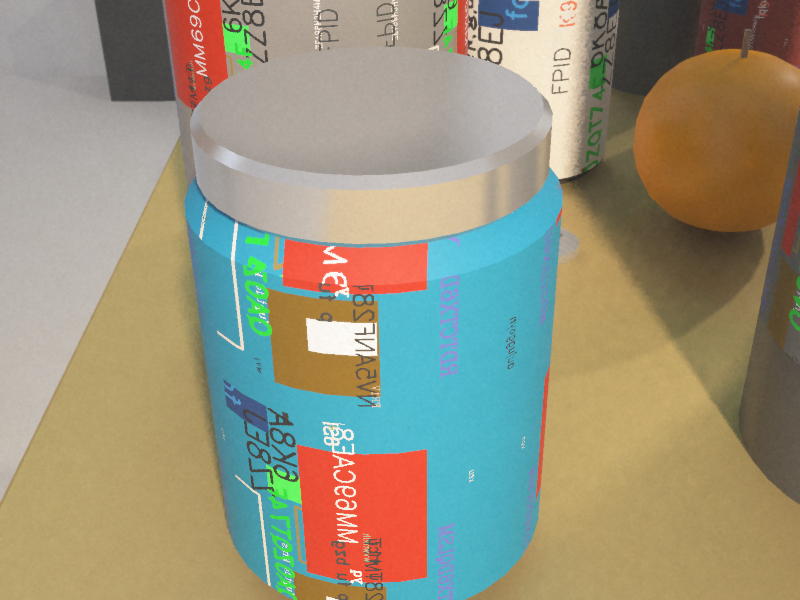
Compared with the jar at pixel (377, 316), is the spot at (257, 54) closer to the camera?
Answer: No.
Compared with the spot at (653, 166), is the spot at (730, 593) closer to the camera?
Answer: Yes.
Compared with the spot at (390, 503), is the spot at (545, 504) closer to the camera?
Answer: No.
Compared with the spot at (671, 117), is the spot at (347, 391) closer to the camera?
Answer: Yes.
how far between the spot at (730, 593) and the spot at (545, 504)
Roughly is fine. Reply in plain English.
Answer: Best guess: 5 centimetres.
